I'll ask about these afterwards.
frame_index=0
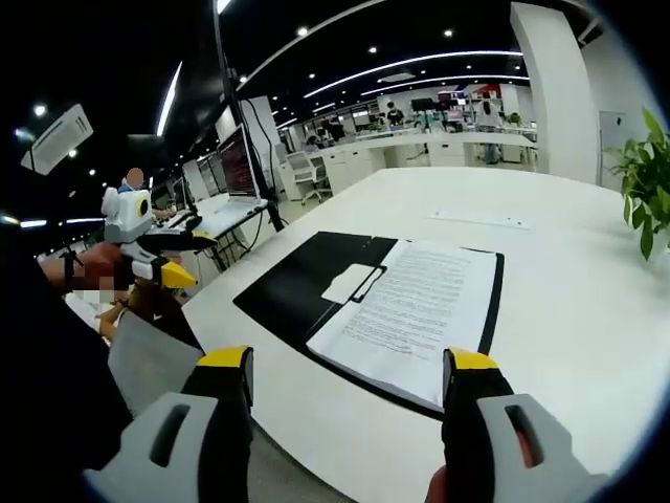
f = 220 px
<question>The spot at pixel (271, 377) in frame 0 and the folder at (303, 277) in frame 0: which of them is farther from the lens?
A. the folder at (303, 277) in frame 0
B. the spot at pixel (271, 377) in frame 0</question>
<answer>A. the folder at (303, 277) in frame 0</answer>
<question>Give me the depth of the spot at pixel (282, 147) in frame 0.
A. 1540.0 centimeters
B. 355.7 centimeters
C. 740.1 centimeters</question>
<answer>B. 355.7 centimeters</answer>
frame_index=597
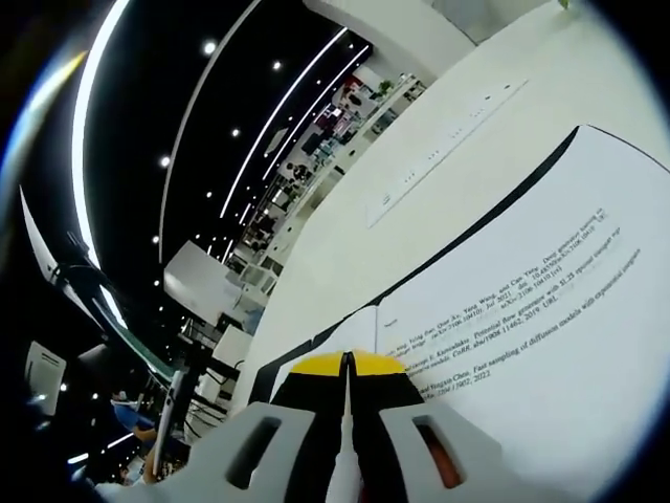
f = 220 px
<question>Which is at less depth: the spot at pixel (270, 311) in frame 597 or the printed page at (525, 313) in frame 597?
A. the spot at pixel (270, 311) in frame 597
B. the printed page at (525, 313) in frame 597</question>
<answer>B. the printed page at (525, 313) in frame 597</answer>
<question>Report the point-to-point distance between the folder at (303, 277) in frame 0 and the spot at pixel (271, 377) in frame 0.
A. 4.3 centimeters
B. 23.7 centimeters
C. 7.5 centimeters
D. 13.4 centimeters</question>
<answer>B. 23.7 centimeters</answer>
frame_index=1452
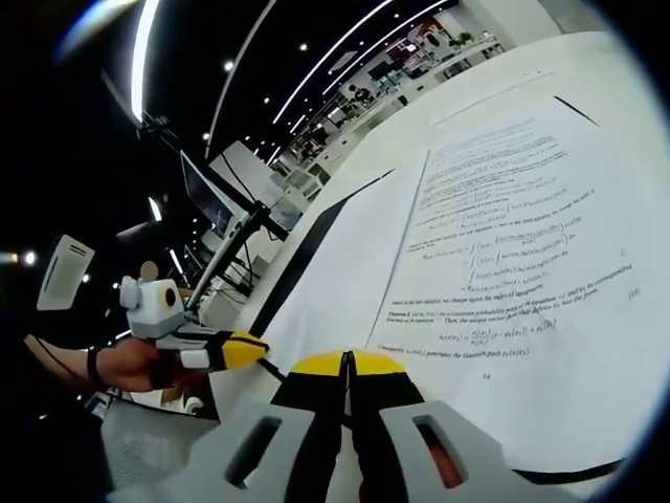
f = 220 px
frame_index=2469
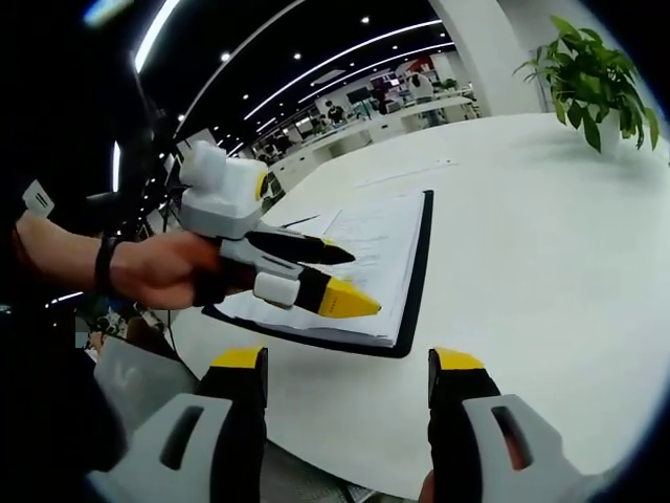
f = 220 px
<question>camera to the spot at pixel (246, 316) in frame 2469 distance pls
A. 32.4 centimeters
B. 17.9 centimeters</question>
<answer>A. 32.4 centimeters</answer>
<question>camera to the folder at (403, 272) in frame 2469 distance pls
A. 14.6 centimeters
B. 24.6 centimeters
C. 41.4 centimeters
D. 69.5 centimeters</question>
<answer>B. 24.6 centimeters</answer>
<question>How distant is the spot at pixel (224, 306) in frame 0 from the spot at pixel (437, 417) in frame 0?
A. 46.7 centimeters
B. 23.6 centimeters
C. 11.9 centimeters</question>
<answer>A. 46.7 centimeters</answer>
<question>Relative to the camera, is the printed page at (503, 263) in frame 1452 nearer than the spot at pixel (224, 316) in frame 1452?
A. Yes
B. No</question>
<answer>A. Yes</answer>
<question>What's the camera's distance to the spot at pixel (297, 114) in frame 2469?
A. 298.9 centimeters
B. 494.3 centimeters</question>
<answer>B. 494.3 centimeters</answer>
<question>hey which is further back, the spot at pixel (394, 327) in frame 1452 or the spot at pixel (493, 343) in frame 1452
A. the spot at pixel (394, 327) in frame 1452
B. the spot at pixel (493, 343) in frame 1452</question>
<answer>A. the spot at pixel (394, 327) in frame 1452</answer>
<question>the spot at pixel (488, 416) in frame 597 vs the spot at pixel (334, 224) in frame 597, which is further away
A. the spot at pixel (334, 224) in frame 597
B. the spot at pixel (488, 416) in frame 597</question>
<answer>A. the spot at pixel (334, 224) in frame 597</answer>
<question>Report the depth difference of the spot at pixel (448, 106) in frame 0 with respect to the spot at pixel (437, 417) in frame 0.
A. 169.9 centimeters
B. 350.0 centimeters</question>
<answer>B. 350.0 centimeters</answer>
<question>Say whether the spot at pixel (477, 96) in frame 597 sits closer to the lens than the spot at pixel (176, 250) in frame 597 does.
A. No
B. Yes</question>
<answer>B. Yes</answer>
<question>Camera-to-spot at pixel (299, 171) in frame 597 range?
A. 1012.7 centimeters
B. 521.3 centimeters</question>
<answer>B. 521.3 centimeters</answer>
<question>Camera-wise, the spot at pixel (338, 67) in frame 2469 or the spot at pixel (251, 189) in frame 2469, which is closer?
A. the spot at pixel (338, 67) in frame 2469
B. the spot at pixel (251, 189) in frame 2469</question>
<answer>B. the spot at pixel (251, 189) in frame 2469</answer>
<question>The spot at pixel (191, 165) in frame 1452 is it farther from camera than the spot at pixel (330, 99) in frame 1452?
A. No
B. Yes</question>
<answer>A. No</answer>
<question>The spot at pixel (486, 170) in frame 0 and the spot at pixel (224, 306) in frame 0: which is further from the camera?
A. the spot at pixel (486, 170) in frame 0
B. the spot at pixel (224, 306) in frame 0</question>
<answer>A. the spot at pixel (486, 170) in frame 0</answer>
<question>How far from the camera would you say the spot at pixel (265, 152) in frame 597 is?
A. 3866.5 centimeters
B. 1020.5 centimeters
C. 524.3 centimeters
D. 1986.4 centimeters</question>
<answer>C. 524.3 centimeters</answer>
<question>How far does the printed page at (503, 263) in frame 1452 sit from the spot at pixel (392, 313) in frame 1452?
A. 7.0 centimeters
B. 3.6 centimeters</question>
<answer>A. 7.0 centimeters</answer>
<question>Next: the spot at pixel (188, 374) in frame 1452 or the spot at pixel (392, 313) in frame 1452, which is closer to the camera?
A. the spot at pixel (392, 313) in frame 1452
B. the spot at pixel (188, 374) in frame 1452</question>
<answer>A. the spot at pixel (392, 313) in frame 1452</answer>
